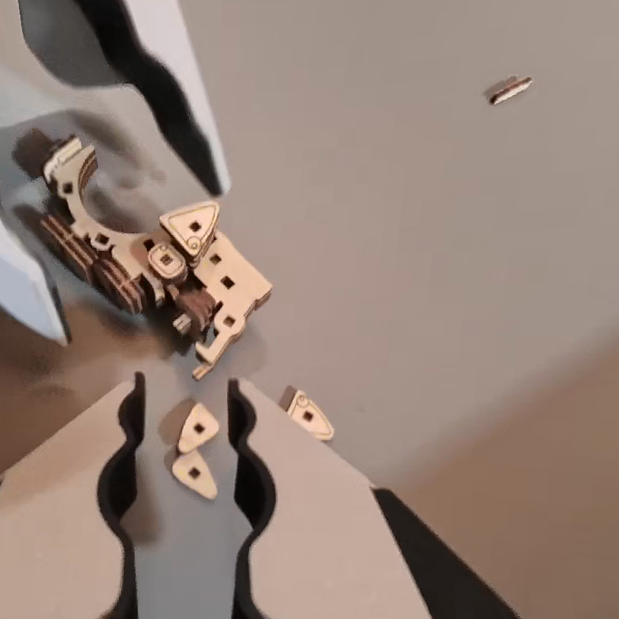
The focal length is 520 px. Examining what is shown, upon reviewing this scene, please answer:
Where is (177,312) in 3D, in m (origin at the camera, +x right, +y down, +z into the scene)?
(-0.048, 0.002, 0.180)

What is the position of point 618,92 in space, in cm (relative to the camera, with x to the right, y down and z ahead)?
(13.1, -9.0, 30.4)

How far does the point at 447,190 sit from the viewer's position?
246mm

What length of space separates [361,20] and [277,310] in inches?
5.72

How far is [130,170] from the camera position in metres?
0.199

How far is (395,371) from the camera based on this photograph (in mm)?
202

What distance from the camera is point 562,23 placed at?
312 millimetres

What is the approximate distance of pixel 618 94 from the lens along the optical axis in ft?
0.994

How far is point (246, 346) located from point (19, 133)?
11.4 cm

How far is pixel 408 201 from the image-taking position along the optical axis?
0.777ft

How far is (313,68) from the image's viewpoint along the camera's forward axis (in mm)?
250

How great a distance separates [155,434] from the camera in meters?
0.159

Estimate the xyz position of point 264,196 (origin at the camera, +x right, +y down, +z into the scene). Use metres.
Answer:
(-0.021, -0.040, 0.214)

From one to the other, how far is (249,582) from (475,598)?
0.104ft

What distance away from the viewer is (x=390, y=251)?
22.3cm
